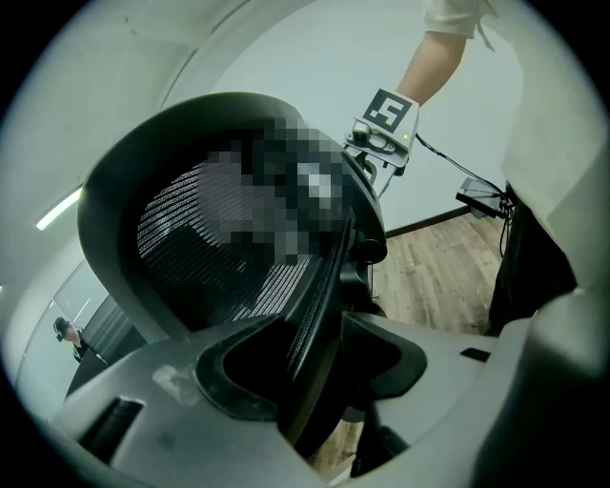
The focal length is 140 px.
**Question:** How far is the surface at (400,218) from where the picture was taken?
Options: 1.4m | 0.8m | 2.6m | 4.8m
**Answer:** 1.4m

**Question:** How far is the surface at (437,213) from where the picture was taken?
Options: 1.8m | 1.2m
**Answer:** 1.2m

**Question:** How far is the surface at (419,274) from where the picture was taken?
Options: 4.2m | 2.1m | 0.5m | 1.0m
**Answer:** 1.0m

